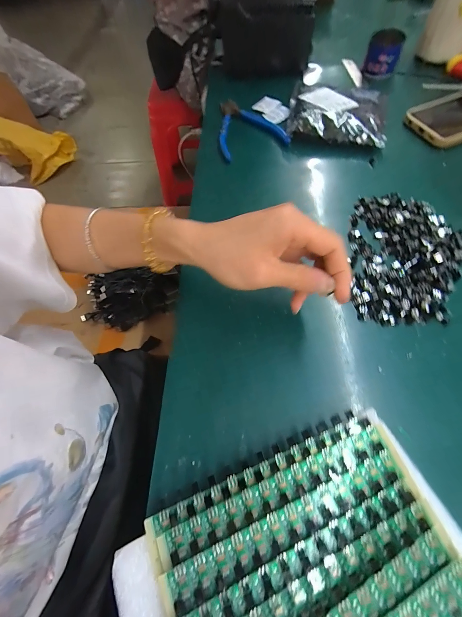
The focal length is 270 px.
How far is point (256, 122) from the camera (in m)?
0.408
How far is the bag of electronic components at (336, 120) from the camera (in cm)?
39.2
